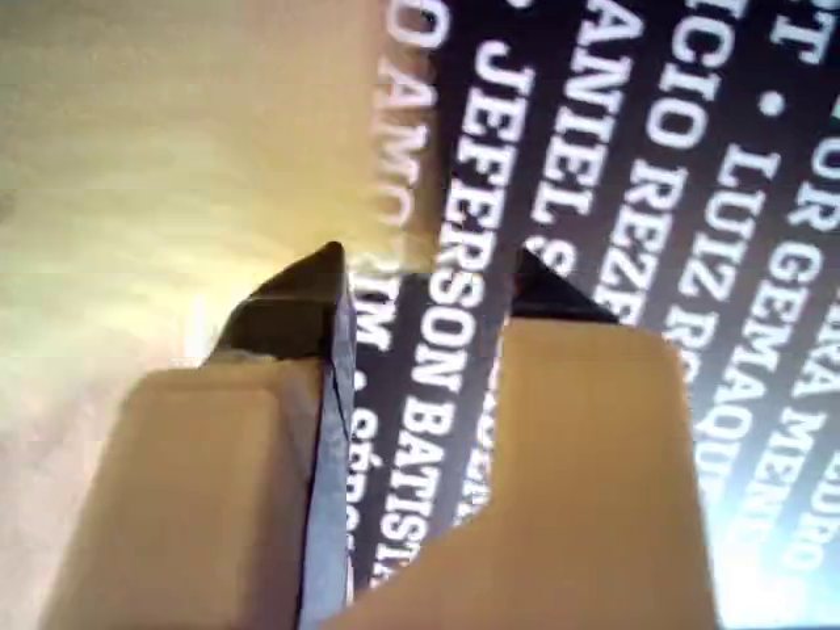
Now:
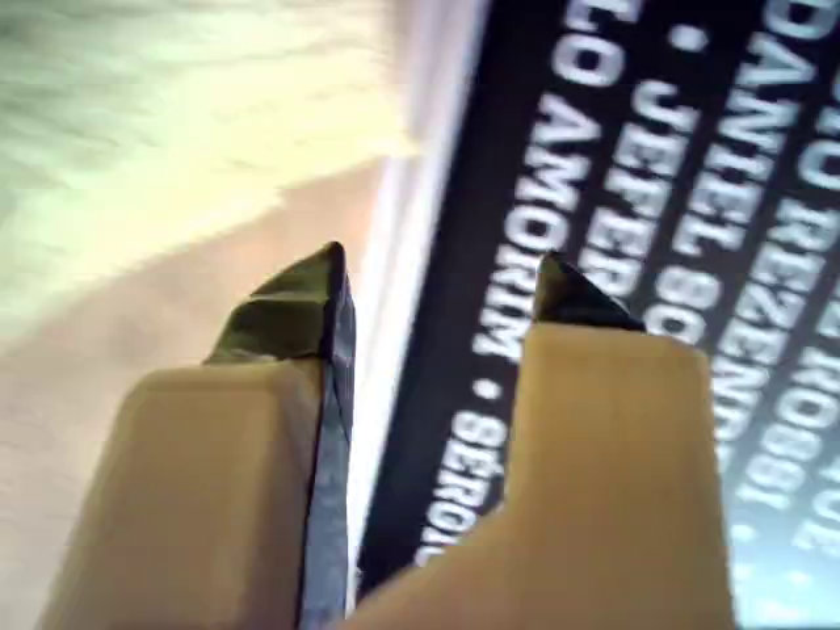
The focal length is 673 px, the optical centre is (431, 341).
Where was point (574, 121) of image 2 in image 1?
[418, 88]
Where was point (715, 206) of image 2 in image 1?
[570, 171]
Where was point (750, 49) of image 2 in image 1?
[591, 5]
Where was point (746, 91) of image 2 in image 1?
[591, 50]
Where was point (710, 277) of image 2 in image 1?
[571, 244]
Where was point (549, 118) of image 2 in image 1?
[391, 86]
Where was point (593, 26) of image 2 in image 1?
out of view
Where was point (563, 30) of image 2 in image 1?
out of view
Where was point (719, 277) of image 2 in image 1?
[580, 244]
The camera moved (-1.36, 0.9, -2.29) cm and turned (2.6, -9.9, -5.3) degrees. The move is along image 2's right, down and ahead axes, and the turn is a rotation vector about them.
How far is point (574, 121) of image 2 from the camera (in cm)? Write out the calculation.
Same point in image 1: (418, 88)
Lens distortion: small
With the camera's turn undone = (418, 88) rotated by (-2.6, 9.9, 5.3) degrees = (556, 124)
Disparity in x = 556 − 574 = -18 px
Pixels from centre = 556 − 431 = 125 px
Depth = (focal length × move right − pixels from centre × move ahead) / disparity = (673 × (-1.36) − 125 × (-2.29)) / (-18) = (-915.28 − (-286.25)) / (-18) = -629.03 / (-18) = 34.9 cm
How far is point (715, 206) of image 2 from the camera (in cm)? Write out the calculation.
Same point in image 1: (570, 171)
Lens distortion: small
With the camera's turn undone = (570, 171) rotated by (-2.6, 9.9, 5.3) degrees = (710, 214)
Disparity in y = 214 − 206 = 8 px, too small to triangulate
Depth by eye ≈ 34.7 cm
